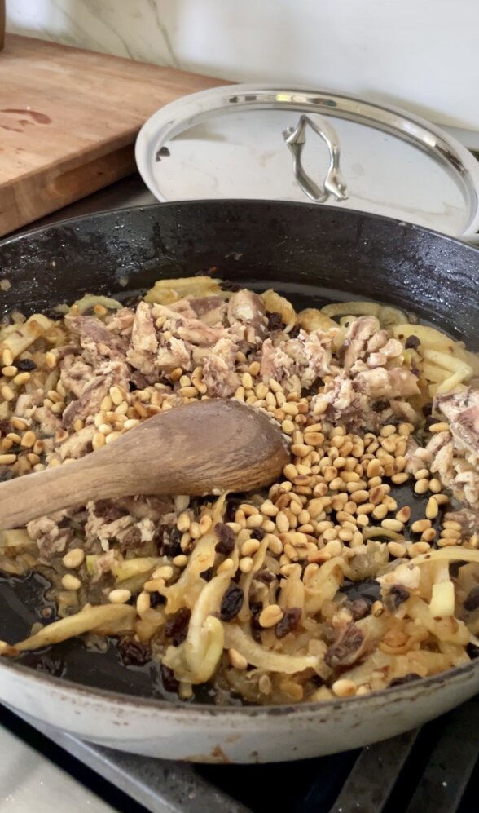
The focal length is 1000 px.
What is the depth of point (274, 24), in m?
0.835
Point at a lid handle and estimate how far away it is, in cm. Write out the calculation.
Pixel: (334, 160)
Opposite edges: (301, 115), (336, 200)
Size in pixels = √((336 − 301)² + (200 − 115)²) = 92 px
Actual size ≈ 6.5 cm
Distance from the camera = focal length × actual size / size in pixels = 1000 × 6.5 / 92 = 70.7 cm
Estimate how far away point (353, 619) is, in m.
0.527
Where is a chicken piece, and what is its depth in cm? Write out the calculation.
Pixel: (297, 360)
Opposite edges: (261, 372), (330, 349)
Size in pixels = √((330 − 261)² + (372 − 349)²) = 73 px
Actual size ≈ 4.8 cm
Distance from the camera = focal length × actual size / size in pixels = 1000 × 4.8 / 73 = 65.8 cm
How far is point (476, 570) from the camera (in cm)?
55.0
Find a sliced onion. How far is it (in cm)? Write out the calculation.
Pixel: (266, 654)
Opposite edges: (225, 637), (316, 670)
Size in pixels = √((316 − 225)² + (670 − 637)²) = 97 px
Actual size ≈ 4.9 cm
Distance from the camera = focal length × actual size / size in pixels = 1000 × 4.9 / 97 = 50.5 cm
